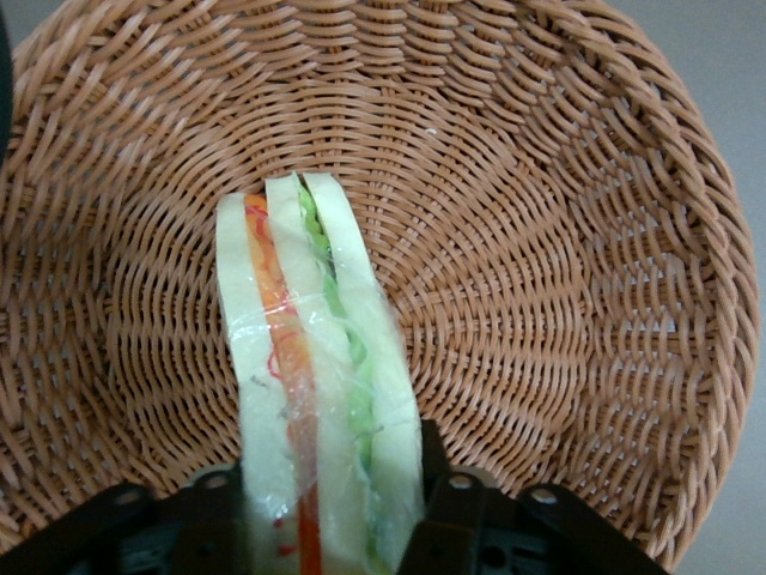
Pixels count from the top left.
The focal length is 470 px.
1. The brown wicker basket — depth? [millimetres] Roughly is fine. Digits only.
201
